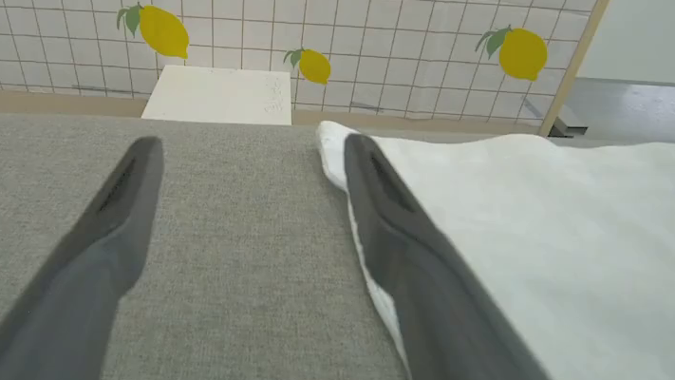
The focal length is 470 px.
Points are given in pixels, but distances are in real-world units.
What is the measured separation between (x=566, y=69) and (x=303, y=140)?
70.9 centimetres

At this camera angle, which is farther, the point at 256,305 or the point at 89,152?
the point at 89,152

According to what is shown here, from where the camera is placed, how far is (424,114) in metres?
0.88

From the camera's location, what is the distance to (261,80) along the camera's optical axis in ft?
2.50

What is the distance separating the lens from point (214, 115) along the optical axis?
66.8 cm

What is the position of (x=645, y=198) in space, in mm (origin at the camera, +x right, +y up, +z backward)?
(158, -3, -282)

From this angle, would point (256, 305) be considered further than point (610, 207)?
No

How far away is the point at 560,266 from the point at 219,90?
0.60m

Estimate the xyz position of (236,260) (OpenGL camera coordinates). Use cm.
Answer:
(-4.3, -3.1, -20.4)

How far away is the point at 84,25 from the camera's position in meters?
0.69

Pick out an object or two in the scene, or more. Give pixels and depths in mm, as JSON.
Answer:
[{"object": "garment", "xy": [626, 268], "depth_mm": 235}, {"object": "white box", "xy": [217, 95], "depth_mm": 711}]

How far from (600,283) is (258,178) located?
15.7 centimetres

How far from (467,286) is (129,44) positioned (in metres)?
0.78

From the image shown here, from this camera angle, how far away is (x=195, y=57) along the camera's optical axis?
75.8 centimetres

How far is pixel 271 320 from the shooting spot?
18.4 centimetres

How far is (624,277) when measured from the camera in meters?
0.23

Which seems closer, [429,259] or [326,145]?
[429,259]

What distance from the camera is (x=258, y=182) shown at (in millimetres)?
248
